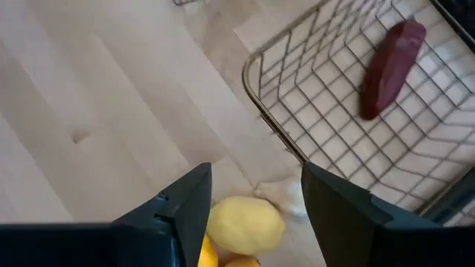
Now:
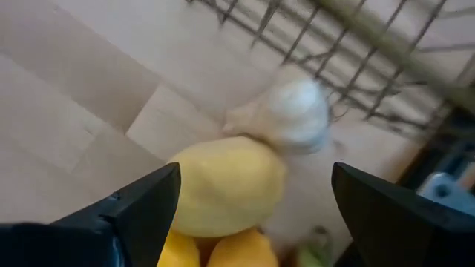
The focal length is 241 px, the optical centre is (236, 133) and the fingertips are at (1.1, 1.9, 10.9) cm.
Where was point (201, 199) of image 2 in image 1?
[236, 227]
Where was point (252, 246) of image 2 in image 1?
out of view
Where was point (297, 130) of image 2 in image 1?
[297, 206]
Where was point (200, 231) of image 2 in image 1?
[228, 245]
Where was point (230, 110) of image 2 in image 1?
[262, 183]
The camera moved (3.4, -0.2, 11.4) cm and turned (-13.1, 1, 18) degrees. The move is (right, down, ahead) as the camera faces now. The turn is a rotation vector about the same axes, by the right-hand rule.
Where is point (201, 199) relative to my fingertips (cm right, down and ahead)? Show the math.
In image 1: (236, 227)
Lens distortion: small
Without the rotation = (236, 227) rotated by (13.1, -1, -18) degrees = (251, 165)
Disparity in x = 251 - 201 = 50 px
Pixels from centre = 251 - 236 = 15 px
Depth = (focal length * move right - pixels from centre * move ahead) / disparity = (241 * 3.4 - 15 * 11.4) / 50 = (819.4 - 171) / 50 = 648.4 / 50 = 13.0 cm
Right of the camera = (x - centre x) * depth / focal length = (201 - 236) * 13.0 / 241 = -1.9 cm
Down from the camera = (y - centre y) * depth / focal length = (199 - 133) * 13.0 / 241 = 3.6 cm
From the fingertips = (right, down, depth) - fingertips = (-1.9, 3.6, 13.0) - (1.1, 1.9, 10.9) = (-3.0, 1.7, 2.1) cm
Would closing now pinch that exact spot? no
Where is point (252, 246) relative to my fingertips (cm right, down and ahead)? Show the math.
In image 1: out of view, so can't triangulate
Depth by eye: about 15.7 cm
Right of the camera = (x - centre x) * depth / focal length = (252 - 236) * 15.7 / 241 = 1.0 cm
Down from the camera = (y - centre y) * depth / focal length = (246 - 133) * 15.7 / 241 = 7.4 cm
From the fingertips = (right, down, depth) - fingertips = (1.0, 7.4, 15.7) - (1.1, 1.9, 10.9) = (-0.1, 5.5, 4.8) cm
Would closing now pinch that exact spot? no
